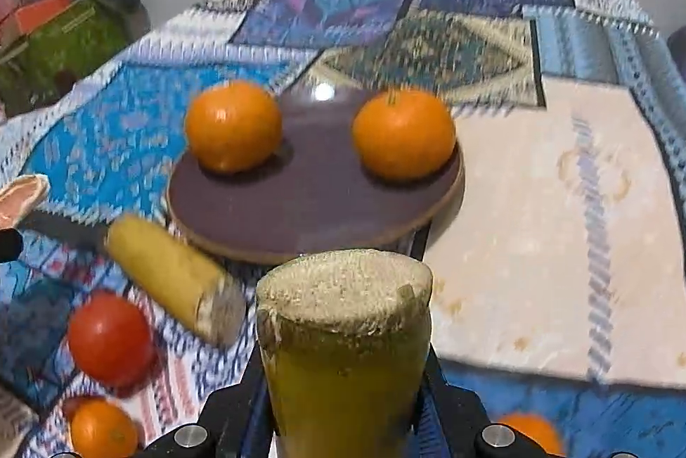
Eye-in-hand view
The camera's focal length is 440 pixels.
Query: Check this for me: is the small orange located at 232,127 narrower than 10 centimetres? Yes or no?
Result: yes
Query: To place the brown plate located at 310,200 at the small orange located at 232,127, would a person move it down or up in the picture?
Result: up
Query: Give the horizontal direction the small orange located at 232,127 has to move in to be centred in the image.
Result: right
